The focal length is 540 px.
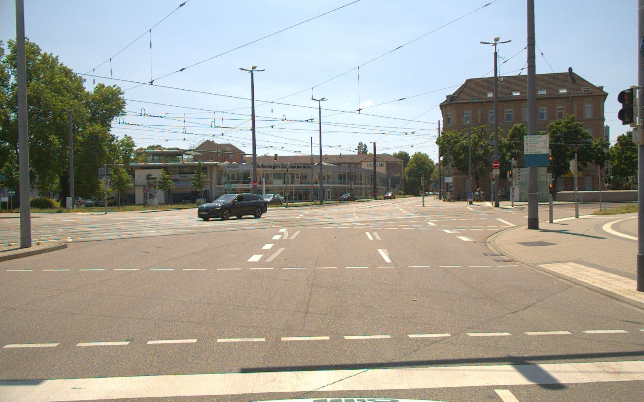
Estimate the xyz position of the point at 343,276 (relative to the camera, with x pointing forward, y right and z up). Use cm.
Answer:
(1056, 32, -146)

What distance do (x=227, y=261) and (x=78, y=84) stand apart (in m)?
74.9

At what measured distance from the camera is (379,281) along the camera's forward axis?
32.4 ft

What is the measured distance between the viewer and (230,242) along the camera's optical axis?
58.1ft

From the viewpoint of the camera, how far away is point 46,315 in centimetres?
686

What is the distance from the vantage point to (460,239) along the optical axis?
18902 mm

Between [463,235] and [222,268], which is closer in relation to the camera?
[222,268]

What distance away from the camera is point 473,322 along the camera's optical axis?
22.0 feet

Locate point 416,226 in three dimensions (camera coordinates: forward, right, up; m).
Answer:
(24.55, 4.04, -1.25)

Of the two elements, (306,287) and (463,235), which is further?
(463,235)

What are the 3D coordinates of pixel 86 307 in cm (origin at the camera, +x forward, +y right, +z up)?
(756, -336, -146)

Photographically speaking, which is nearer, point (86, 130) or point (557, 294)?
point (557, 294)

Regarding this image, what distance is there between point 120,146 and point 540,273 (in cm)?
7569

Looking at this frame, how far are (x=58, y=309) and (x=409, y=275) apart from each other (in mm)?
6222

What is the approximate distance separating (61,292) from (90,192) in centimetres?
7548

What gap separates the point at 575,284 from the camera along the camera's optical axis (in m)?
9.72

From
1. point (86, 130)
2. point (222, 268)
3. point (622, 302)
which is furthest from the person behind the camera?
point (86, 130)

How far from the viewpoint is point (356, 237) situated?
19497mm

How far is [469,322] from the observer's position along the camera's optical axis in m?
6.59

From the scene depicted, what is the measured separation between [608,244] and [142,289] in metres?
12.7

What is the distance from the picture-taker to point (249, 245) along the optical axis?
1686 cm

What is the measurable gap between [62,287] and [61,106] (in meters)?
64.8

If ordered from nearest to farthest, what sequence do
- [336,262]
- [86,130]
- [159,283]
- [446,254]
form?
[159,283] < [336,262] < [446,254] < [86,130]
